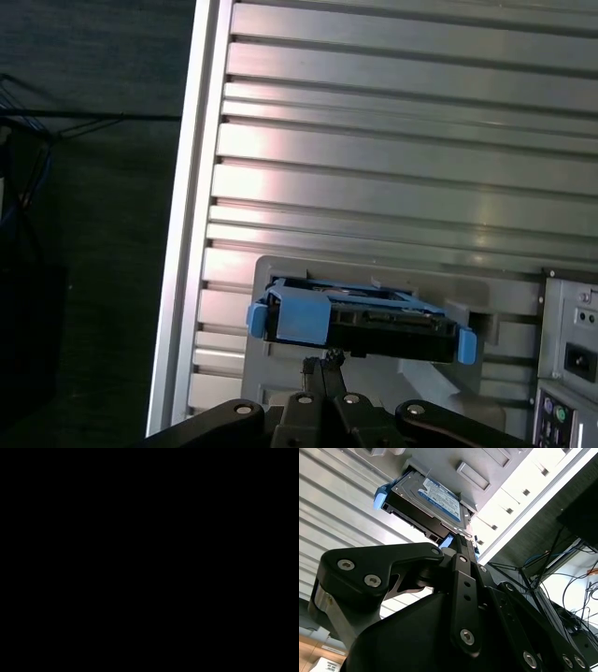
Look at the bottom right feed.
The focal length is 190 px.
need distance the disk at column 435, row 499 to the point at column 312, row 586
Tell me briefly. Around 15.6 inches.
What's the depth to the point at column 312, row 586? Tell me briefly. 16.9 inches, roughly.
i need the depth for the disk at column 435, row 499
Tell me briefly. Maybe 8.5 inches.
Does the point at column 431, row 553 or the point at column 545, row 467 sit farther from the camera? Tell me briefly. Farther: the point at column 545, row 467
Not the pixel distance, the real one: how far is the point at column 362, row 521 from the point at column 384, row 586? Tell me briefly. Close to 12.3 inches.
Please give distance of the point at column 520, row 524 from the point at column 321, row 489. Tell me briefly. approx 14.1 inches
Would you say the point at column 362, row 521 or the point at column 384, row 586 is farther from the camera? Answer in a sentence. The point at column 362, row 521 sits farther back.
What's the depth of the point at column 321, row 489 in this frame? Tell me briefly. About 12.3 inches from the camera.
